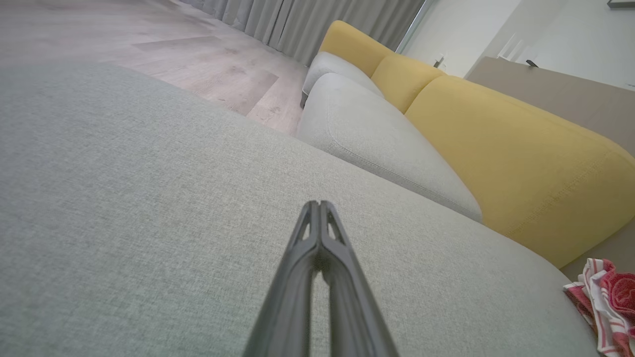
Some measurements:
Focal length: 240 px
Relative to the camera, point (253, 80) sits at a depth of 173.9 cm.
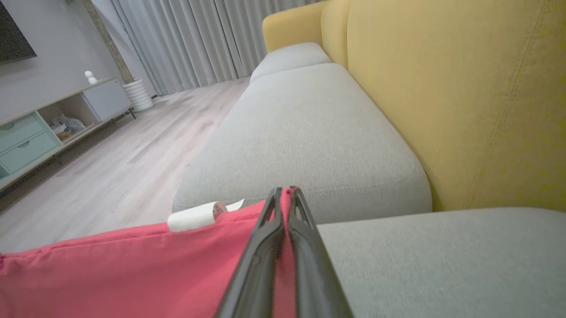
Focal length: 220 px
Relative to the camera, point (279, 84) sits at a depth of 96.5 cm.
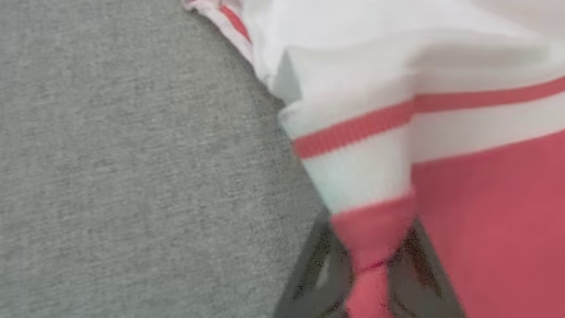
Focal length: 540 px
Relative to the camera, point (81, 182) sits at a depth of 15.2 cm.
